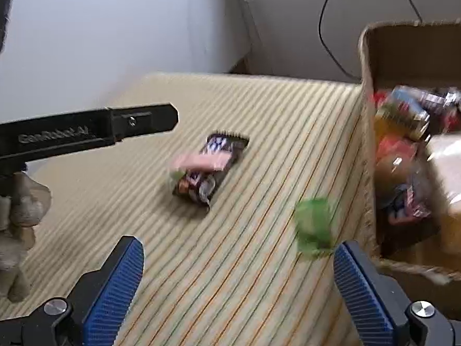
width across the green candy - 2.5 cm
camera depth of the green candy - 20.5 cm
viewer distance to the cardboard box - 25.9 cm
spatial distance the cardboard box at x=443, y=49 to the green candy at x=315, y=222 - 22.2 cm
